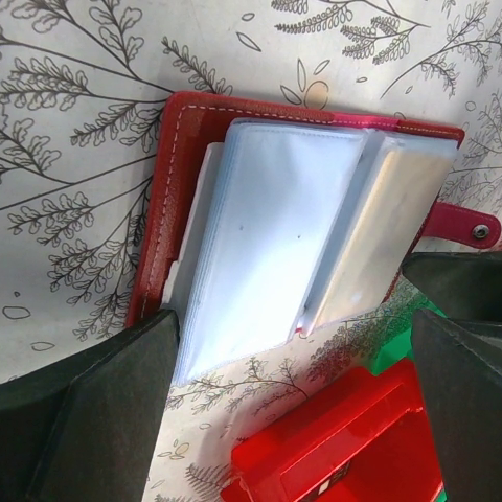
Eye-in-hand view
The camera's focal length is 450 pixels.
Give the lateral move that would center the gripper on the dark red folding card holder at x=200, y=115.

left 2.4 centimeters

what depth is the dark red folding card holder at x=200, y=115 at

11.3 centimeters

